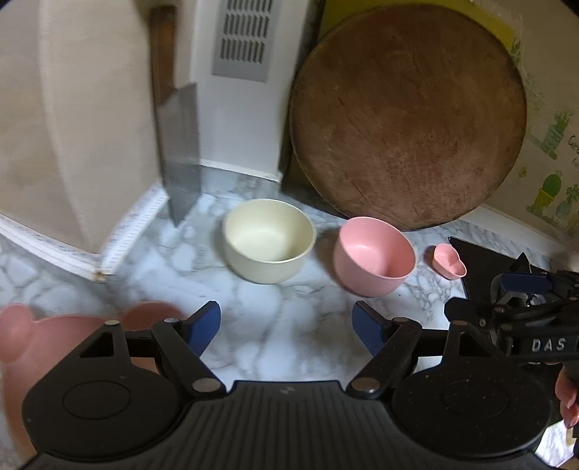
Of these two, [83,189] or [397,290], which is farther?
[397,290]

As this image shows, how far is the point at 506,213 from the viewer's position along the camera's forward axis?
1.708 feet

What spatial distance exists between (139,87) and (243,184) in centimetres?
23.7

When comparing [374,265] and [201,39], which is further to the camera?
[374,265]

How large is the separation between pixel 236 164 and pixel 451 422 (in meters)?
0.430

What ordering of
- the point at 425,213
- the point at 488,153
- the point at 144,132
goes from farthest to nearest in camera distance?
the point at 425,213, the point at 488,153, the point at 144,132

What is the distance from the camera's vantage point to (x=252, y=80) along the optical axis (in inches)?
12.71

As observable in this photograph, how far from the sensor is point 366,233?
15.71 inches

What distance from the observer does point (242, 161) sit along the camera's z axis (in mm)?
416

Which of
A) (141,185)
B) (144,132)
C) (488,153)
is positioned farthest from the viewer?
(488,153)

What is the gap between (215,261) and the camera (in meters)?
0.358

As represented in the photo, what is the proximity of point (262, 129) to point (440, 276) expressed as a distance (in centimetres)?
37.8

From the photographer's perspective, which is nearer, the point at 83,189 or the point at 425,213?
the point at 83,189

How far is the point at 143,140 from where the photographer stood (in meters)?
0.272

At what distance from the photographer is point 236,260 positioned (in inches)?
12.50

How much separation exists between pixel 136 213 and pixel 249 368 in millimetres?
228

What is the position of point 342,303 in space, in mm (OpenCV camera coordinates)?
(73, 82, 344)

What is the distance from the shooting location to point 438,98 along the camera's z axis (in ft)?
0.937

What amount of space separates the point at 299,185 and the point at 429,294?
12.14 inches

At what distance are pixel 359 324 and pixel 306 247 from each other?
217mm

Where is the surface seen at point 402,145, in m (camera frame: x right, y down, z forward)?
(0.166, -0.138, 0.347)

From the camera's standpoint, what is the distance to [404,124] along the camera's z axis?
1.061 feet

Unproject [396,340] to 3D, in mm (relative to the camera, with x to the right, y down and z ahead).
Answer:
(37, 33, 81)
